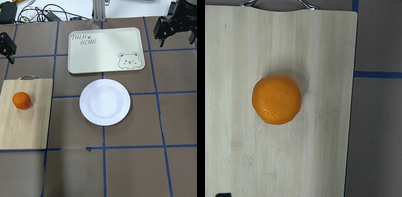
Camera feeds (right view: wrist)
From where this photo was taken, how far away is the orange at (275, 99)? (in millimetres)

The distance from the camera to the orange at (275, 99) is 389 mm.

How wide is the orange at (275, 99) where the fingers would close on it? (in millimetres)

The span of the orange at (275, 99) from edge to edge is 69 mm.

